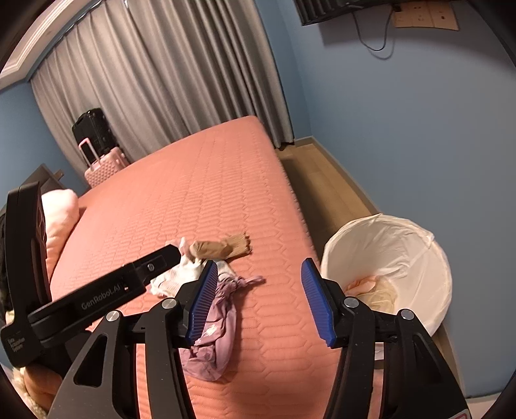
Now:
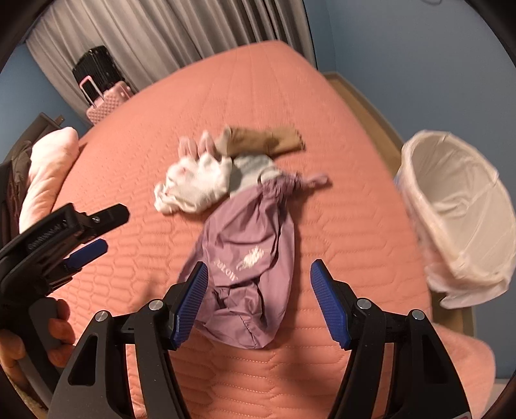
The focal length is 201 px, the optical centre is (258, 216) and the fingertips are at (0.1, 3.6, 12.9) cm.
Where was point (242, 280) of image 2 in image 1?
[204, 343]
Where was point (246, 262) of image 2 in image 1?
[207, 332]
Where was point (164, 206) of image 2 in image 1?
[157, 293]
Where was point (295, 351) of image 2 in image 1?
[239, 385]
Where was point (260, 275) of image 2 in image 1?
[215, 340]
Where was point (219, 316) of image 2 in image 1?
[191, 361]
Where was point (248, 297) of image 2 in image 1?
[208, 352]
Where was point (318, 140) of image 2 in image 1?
[262, 243]
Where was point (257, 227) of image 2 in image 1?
[213, 311]
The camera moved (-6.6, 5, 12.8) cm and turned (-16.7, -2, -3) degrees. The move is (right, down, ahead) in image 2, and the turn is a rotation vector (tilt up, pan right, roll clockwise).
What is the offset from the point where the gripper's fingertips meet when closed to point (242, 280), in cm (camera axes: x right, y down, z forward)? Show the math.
Match in image 1: (204, 343)
Lens distortion: too large to triangulate
Depth ≈ 17.7 cm
Right of the camera ≈ -1.5 cm
Down from the camera ≈ 5.9 cm
From the fingertips = (right, down, depth) − fingertips = (-1.5, 5.9, 17.7) − (0.1, 3.6, 12.9) = (-1.6, 2.3, 4.8) cm
Is that point where the fingertips would close? no
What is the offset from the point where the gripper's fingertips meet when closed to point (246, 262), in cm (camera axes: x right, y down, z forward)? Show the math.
Match in image 1: (207, 332)
Lens distortion: too large to triangulate
Depth ≈ 18.8 cm
Right of the camera = (x − centre x) × depth / focal length = (246 − 258) × 18.8 / 201 = -1.1 cm
Down from the camera = (y − centre y) × depth / focal length = (262 − 216) × 18.8 / 201 = 4.3 cm
From the fingertips = (right, down, depth) − fingertips = (-1.1, 4.3, 18.8) − (0.1, 3.6, 12.9) = (-1.2, 0.7, 5.9) cm
Is that point where the fingertips would close? no
